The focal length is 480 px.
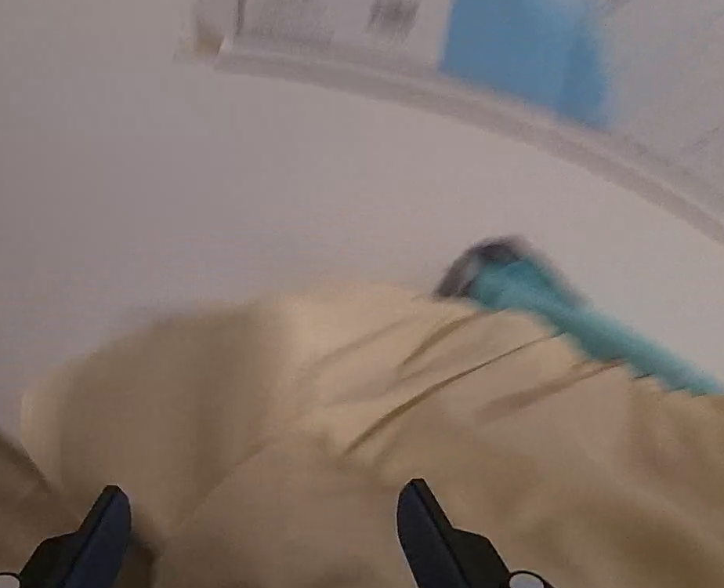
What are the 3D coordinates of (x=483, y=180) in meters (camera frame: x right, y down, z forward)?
(0.077, -0.071, 0.289)

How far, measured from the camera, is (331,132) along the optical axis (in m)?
0.306

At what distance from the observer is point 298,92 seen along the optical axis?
0.297 meters

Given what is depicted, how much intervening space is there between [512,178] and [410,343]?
0.127 meters

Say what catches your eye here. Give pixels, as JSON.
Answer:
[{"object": "cream garment", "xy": [457, 495]}]

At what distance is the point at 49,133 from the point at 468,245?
1.257 feet

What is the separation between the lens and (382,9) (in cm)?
25.5

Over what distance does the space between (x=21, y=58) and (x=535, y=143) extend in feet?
1.448

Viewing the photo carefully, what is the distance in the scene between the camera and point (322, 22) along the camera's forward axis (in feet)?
0.883

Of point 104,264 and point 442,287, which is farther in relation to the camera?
point 104,264

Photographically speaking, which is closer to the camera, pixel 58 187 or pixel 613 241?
pixel 613 241

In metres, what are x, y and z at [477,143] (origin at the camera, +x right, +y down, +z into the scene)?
(0.073, -0.092, 0.280)

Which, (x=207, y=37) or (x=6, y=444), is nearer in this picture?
(x=207, y=37)

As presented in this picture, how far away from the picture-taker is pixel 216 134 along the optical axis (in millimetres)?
330

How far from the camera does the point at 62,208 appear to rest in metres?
0.414

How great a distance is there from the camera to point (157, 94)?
0.325 m

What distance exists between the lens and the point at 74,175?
0.389m

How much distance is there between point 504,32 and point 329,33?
0.106 meters
